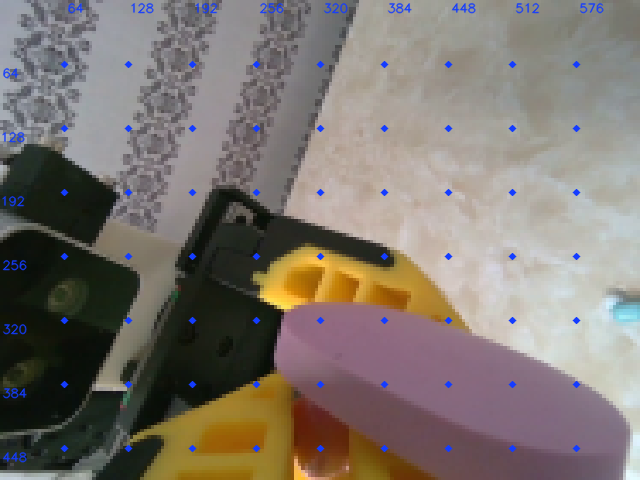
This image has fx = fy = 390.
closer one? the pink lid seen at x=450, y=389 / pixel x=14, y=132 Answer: pink lid seen at x=450, y=389
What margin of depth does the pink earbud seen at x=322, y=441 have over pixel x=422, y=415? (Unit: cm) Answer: 2.6
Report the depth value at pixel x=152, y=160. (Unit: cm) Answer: 57.2
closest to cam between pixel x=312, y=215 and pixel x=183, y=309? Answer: pixel x=183, y=309
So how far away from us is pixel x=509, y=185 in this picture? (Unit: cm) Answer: 36.8
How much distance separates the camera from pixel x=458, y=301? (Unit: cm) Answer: 39.1
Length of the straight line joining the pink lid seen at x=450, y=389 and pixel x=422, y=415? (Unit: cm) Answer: 0.6
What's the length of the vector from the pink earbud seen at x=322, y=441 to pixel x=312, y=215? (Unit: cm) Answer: 51.9
